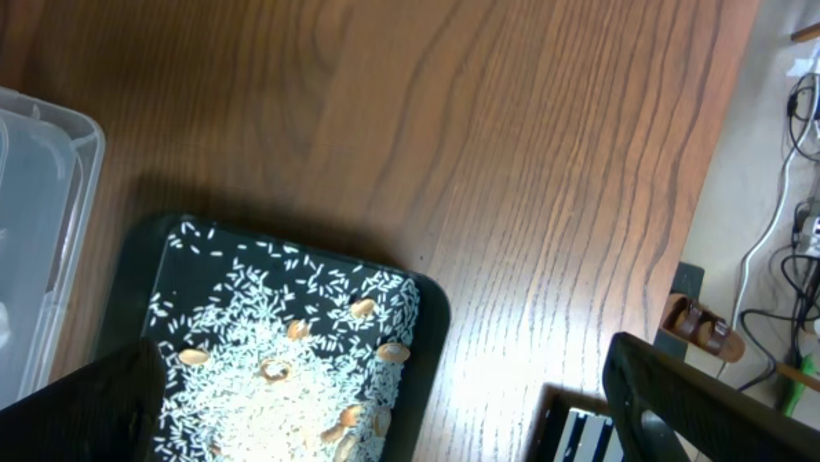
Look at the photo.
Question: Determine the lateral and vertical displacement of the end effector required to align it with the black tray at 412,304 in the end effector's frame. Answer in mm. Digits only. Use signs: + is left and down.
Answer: (-24, 107)

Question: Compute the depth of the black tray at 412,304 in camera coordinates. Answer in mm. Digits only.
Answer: 295

